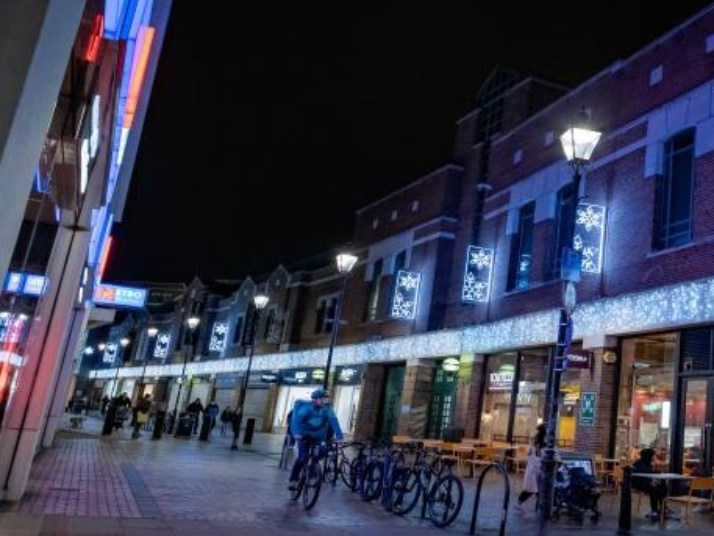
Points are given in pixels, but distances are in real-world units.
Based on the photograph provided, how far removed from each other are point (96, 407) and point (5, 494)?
6699cm

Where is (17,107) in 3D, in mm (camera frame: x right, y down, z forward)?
(-997, -475, 2144)

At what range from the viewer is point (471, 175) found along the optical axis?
2836 centimetres

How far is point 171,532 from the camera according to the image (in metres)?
7.78

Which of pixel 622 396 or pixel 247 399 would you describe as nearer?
pixel 622 396

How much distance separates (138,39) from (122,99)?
2.31 feet

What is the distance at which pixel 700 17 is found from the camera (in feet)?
56.3

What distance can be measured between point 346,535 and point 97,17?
20.7 feet

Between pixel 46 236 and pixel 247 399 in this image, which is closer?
pixel 46 236

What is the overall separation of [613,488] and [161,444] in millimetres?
13588

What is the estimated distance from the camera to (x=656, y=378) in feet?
53.4

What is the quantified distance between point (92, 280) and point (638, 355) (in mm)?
12984

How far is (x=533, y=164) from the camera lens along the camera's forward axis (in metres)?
23.4

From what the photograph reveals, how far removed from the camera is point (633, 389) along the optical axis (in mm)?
16956

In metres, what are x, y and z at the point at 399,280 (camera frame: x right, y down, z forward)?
(1.73, 0.51, 28.53)

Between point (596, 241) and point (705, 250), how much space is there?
11.7ft

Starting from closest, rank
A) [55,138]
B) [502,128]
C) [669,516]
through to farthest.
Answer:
[55,138], [669,516], [502,128]

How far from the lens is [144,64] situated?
952 cm

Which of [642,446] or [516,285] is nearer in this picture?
[642,446]

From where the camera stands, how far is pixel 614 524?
11.3 metres

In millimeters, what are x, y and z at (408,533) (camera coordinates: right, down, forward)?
(666, 3397, 8995)

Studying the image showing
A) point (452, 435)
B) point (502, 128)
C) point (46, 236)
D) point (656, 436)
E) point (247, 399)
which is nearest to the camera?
point (46, 236)

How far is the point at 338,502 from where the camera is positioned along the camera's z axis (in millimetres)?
11680
